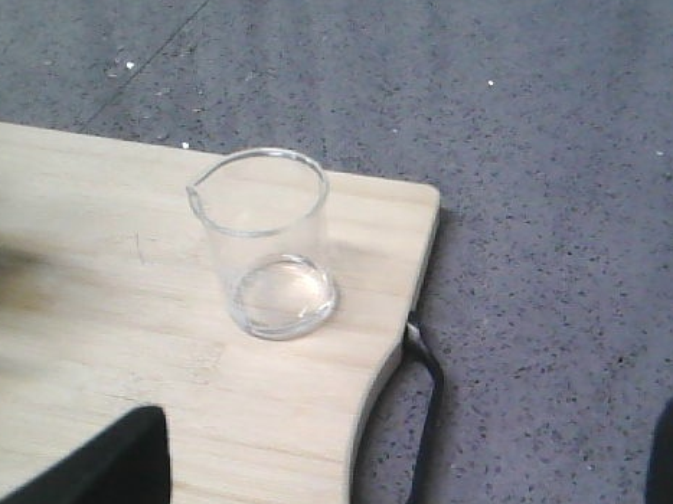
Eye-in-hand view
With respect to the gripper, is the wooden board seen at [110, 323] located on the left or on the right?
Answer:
Left
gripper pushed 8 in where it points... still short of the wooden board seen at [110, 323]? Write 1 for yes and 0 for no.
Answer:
0
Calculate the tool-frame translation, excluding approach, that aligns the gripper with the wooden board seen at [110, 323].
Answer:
Left 4.8 in, then down 2.0 in
